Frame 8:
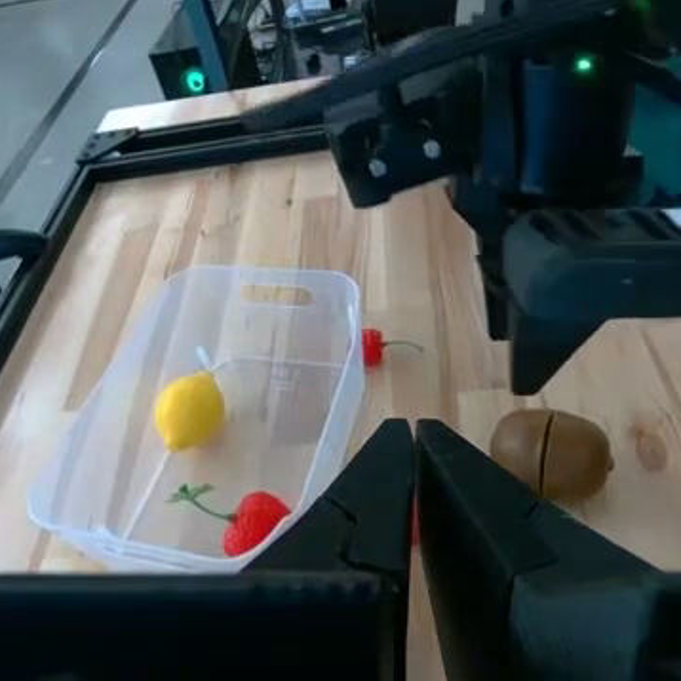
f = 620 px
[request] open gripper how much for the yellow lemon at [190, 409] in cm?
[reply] 4.6 centimeters
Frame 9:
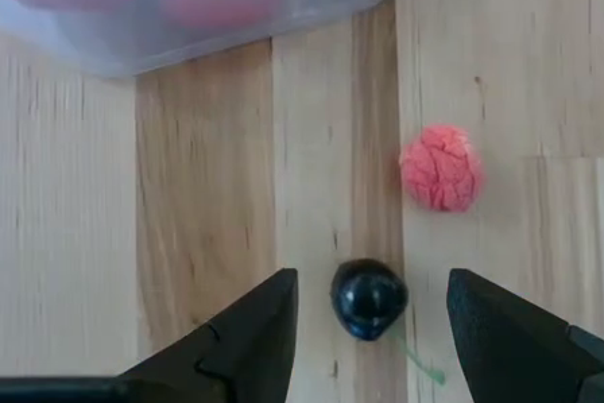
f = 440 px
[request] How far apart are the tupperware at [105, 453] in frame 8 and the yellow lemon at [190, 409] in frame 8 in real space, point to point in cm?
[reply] 7.4 centimeters
